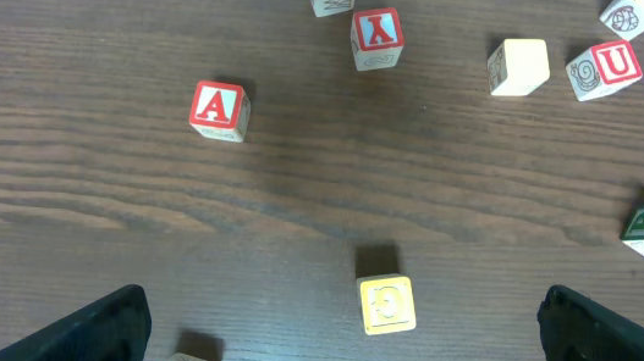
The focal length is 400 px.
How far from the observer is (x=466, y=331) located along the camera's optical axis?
0.258 meters

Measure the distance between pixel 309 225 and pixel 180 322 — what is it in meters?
0.103

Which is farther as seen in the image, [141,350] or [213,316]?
[213,316]

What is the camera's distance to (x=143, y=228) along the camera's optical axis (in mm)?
269

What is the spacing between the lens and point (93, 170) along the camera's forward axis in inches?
10.86

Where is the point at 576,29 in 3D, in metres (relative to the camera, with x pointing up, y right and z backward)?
(0.118, 0.199, -0.296)

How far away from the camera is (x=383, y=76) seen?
28.8 centimetres

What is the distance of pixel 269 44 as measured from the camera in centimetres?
29.2

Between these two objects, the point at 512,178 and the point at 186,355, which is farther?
the point at 512,178

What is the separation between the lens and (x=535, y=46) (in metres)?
0.260

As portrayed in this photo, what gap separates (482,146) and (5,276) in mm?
329

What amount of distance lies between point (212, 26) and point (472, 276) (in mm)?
258

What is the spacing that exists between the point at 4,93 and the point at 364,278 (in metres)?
0.281

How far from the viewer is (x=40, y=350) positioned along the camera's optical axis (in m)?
0.068

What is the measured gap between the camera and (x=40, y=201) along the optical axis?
272 millimetres

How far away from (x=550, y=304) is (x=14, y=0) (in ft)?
1.260

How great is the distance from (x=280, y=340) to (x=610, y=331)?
0.218 m

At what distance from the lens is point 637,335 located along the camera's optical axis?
0.066 meters

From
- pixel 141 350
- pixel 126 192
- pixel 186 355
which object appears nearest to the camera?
pixel 141 350

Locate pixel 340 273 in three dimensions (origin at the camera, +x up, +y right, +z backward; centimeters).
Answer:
(-6.2, 1.3, -26.5)

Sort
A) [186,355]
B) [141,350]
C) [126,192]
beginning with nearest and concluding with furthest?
[141,350] < [186,355] < [126,192]

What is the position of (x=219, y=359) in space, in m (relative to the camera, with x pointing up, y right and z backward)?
(-0.113, -0.064, -0.256)

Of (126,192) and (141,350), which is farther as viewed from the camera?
(126,192)
